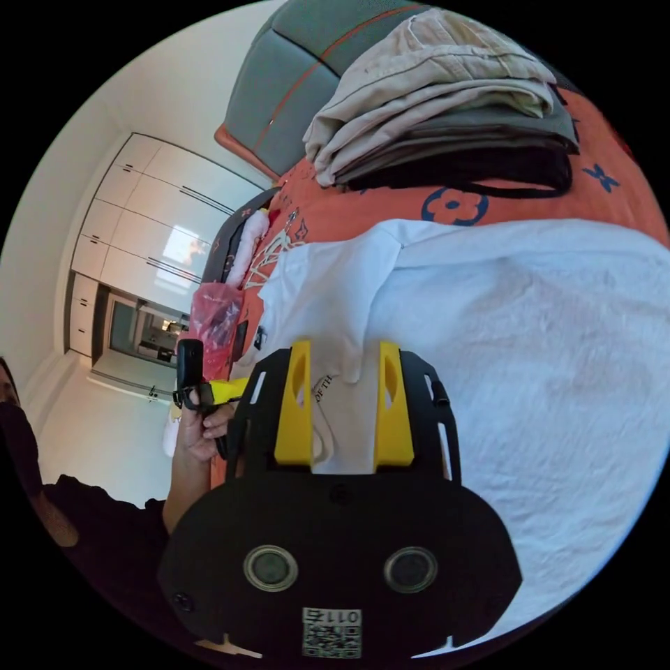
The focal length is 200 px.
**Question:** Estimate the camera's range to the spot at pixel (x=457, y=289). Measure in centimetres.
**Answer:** 14.5 centimetres

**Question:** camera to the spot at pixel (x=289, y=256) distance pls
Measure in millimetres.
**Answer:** 336 millimetres

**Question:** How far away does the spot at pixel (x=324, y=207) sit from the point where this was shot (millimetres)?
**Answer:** 370 millimetres

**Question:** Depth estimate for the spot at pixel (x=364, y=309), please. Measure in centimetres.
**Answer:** 19.4 centimetres

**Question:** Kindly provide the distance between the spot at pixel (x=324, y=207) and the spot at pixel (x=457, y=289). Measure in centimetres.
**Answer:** 35.7 centimetres

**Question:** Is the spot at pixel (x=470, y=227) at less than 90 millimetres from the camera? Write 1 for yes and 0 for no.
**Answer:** 0

